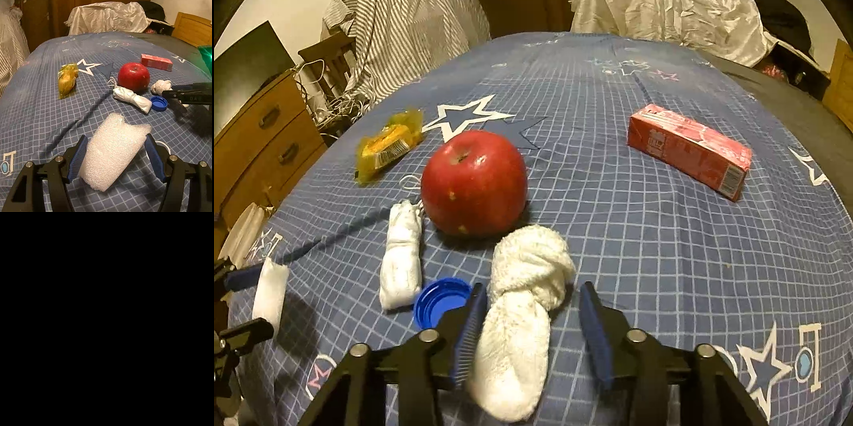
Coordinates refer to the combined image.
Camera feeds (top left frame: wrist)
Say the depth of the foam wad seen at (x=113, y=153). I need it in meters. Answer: It's roughly 0.105 meters from the lens.
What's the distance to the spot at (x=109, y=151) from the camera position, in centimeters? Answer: I'd estimate 10.7 centimeters.
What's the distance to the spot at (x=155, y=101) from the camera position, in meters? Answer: Roughly 0.208 meters from the viewpoint.
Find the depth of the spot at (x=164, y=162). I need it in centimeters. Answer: The camera is 6.4 centimeters from the spot at (x=164, y=162).
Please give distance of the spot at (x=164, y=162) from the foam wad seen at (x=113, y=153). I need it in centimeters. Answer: They're about 5.5 centimeters apart.
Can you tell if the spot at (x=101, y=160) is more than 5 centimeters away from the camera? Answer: Yes
